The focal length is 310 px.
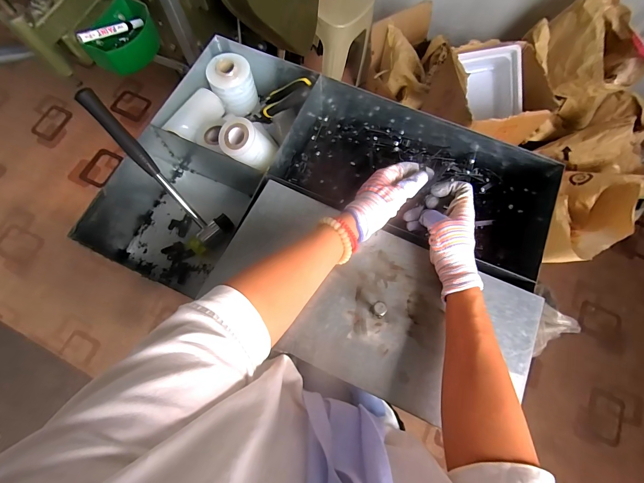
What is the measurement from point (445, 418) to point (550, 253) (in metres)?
0.772

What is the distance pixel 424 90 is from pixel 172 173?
1122 millimetres

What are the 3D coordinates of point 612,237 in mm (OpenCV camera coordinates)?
(769, -10, 815)

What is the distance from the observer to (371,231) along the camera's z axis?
39.0cm

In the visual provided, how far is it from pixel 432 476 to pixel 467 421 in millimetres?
65

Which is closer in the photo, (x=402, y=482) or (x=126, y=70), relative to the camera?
(x=402, y=482)

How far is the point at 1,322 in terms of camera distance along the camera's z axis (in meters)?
1.312

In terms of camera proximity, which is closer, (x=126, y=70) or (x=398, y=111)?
(x=398, y=111)

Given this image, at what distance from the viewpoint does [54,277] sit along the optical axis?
1395 millimetres

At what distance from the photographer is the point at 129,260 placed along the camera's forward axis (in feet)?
1.756

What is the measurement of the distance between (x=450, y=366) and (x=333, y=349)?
133 mm

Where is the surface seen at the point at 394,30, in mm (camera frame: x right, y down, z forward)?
(299, -872, 1273)

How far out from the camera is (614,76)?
3.453 feet

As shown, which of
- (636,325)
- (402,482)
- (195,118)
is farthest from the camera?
(636,325)

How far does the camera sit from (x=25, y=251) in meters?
1.357

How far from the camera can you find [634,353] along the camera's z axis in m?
1.365

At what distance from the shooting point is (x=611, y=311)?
1.435m

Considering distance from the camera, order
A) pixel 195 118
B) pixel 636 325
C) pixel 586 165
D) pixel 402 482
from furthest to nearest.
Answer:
pixel 636 325, pixel 586 165, pixel 195 118, pixel 402 482

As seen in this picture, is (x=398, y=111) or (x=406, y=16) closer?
(x=398, y=111)

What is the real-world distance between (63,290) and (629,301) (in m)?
2.620

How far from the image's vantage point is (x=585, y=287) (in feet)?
4.603

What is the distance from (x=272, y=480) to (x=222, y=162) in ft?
1.707

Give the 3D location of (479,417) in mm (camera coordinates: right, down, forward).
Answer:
(145, 162, 285)
